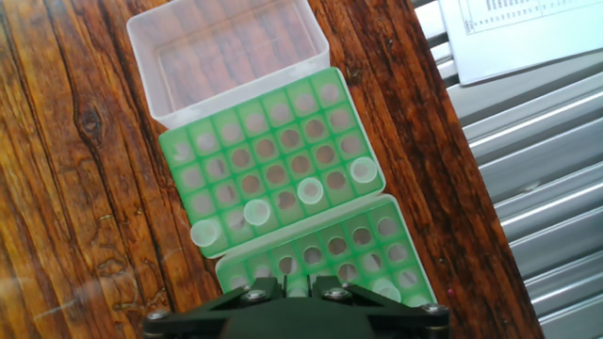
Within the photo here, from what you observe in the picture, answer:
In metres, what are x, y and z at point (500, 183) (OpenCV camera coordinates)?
(0.185, 0.016, 0.402)

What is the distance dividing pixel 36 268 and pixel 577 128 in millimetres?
528

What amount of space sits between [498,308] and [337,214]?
0.779ft

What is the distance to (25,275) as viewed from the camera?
40.7 cm

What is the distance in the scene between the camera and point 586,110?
15.72 inches

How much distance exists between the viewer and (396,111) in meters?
0.400

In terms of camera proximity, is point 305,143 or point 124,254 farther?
point 124,254

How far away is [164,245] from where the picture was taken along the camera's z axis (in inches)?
15.96

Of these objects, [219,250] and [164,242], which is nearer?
[219,250]

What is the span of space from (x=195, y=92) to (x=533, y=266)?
14.07 inches

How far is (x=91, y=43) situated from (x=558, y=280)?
1.616 ft

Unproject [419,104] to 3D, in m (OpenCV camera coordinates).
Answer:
(0.108, -0.057, 0.399)

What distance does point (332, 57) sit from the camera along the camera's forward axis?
40.0cm

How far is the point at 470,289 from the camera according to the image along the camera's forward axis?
402 mm

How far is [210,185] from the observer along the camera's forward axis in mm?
263

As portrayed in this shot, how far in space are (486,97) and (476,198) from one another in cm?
9.5

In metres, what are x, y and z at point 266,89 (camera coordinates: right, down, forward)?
(-0.026, -0.051, 0.285)

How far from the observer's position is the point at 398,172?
1.315ft

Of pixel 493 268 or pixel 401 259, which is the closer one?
pixel 401 259

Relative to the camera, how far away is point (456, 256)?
0.401 meters

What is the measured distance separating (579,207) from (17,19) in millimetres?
559
